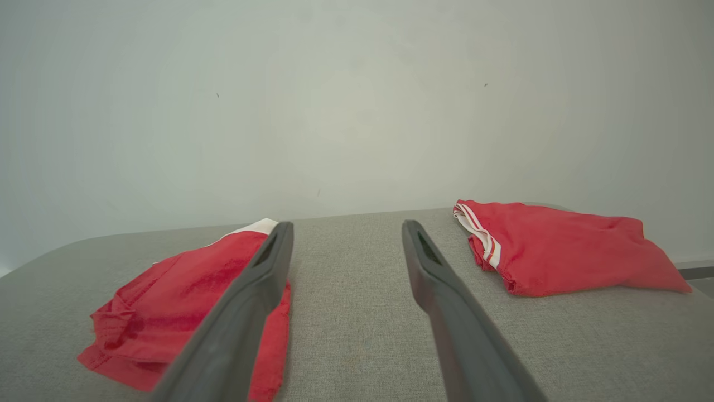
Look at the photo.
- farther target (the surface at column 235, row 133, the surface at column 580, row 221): the surface at column 235, row 133
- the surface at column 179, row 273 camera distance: 0.254m
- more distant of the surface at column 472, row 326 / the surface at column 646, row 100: the surface at column 646, row 100
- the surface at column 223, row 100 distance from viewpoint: 0.599m
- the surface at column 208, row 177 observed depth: 0.668m
